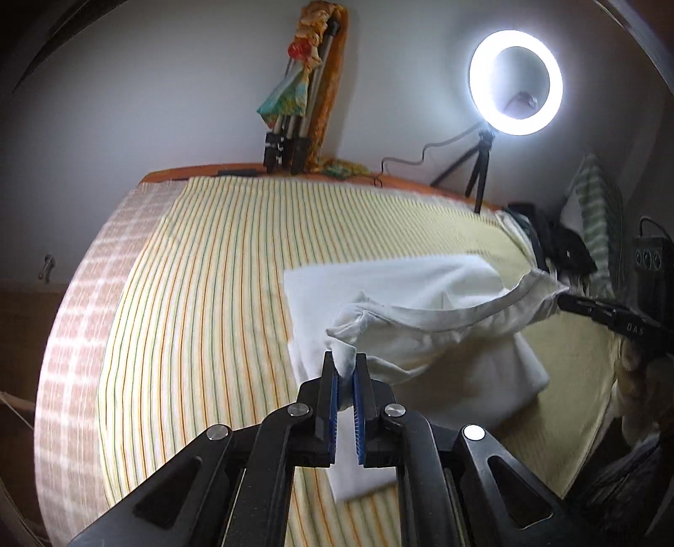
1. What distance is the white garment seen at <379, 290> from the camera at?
About 24.0 cm
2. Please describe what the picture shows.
The picture shows a white piece of fabric on a striped cloth, with black gripper jaws in the foreground and a glowing ring light on a small tripod in the background.
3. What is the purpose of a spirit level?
A spirit level is used to check whether a surface is perfectly horizontal or vertical.
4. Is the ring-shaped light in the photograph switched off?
No, the ring-shaped light is switched on.
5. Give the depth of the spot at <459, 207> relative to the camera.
About 51.2 cm
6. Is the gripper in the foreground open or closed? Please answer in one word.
Closed
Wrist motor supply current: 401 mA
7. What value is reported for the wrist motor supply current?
401 mA
